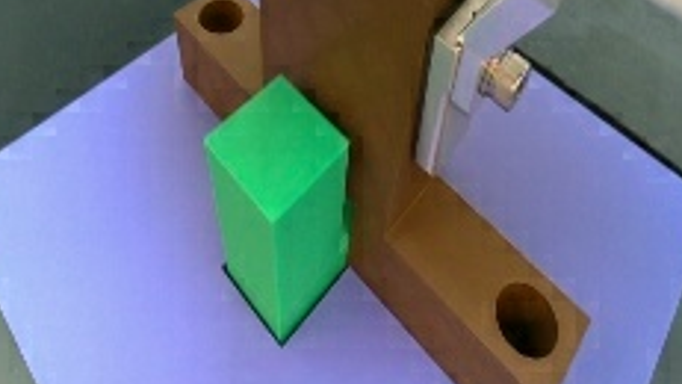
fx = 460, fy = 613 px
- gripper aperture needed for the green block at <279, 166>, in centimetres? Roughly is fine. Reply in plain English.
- The green block at <279, 166> is roughly 4 cm across.
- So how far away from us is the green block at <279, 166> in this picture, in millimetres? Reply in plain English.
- Measured from the camera, the green block at <279, 166> is 128 mm away.
